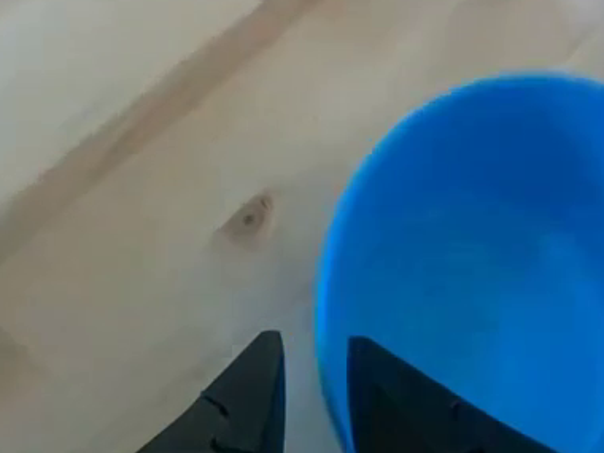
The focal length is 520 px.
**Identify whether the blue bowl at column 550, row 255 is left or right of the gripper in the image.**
Right.

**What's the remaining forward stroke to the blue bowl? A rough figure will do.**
55 mm.

